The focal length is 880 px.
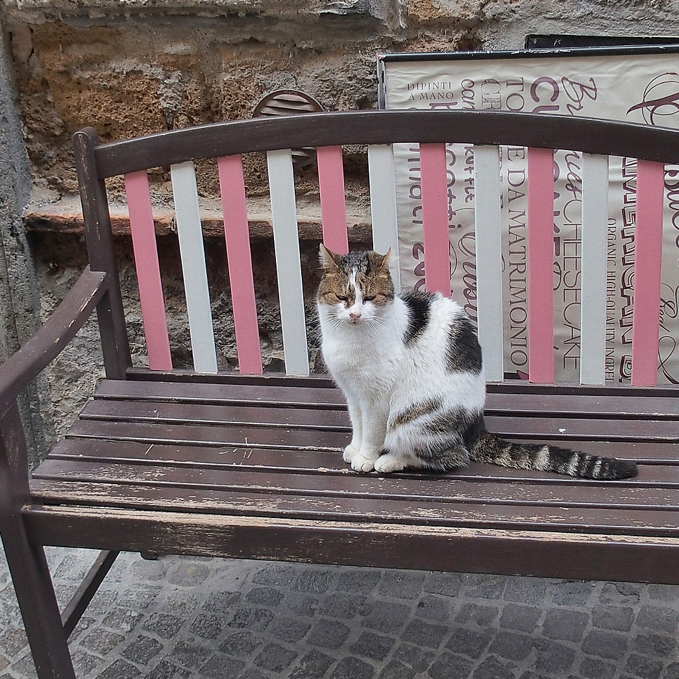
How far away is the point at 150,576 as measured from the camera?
9.08ft

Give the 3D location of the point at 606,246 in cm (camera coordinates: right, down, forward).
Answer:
(70, -24, 230)

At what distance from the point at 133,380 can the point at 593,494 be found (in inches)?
54.5

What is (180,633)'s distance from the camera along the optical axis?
2.50m

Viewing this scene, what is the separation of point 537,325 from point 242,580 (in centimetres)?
119

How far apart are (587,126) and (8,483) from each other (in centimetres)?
165

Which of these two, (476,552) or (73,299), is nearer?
(476,552)

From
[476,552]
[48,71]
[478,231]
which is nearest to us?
[476,552]

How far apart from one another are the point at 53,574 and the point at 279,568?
0.72 m

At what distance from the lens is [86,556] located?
291cm

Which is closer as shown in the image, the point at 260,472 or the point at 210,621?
the point at 260,472

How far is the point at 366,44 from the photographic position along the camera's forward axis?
8.75 ft

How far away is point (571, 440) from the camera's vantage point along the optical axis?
2.19 metres

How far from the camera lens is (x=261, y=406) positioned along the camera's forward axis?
2460 millimetres

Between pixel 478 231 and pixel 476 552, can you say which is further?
pixel 478 231

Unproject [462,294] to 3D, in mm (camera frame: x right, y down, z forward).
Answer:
(374, -137, 2670)

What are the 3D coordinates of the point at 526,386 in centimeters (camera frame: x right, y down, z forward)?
(52, 13, 243)

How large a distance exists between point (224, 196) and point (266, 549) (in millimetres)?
1033

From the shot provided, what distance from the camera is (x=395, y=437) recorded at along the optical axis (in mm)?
2074

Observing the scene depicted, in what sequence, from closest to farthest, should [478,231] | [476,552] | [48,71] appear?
[476,552]
[478,231]
[48,71]

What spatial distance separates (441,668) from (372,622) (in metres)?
0.27

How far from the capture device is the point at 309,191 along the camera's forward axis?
9.40 ft

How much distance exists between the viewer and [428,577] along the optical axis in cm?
268
